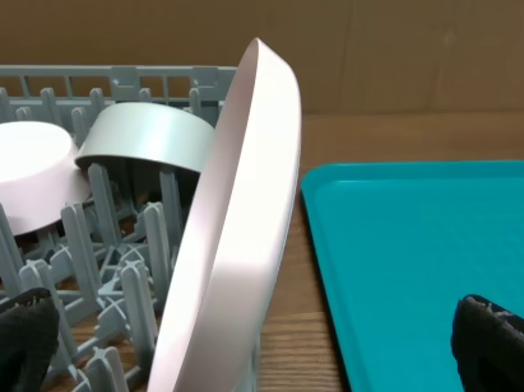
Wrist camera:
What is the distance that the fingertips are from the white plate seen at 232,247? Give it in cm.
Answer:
2.1cm
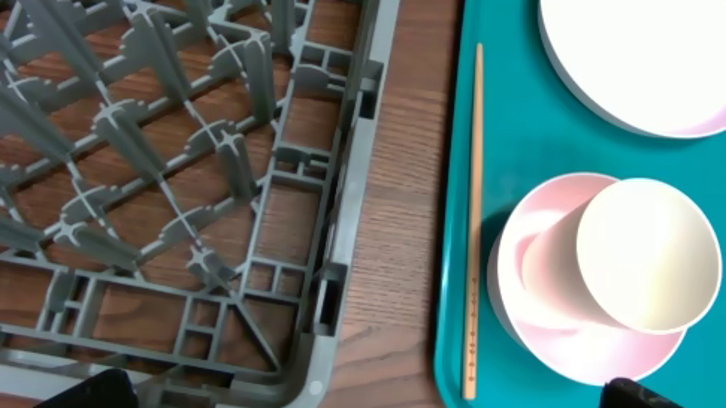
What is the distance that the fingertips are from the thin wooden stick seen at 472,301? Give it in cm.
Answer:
21.9cm
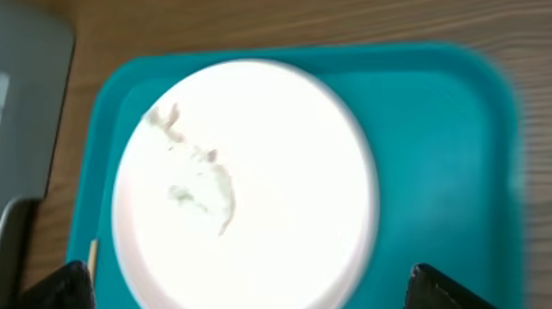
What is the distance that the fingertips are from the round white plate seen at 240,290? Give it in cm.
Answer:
20.3cm
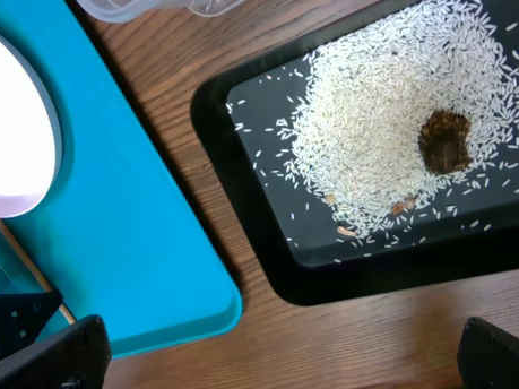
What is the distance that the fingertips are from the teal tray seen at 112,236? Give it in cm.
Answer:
32.2cm
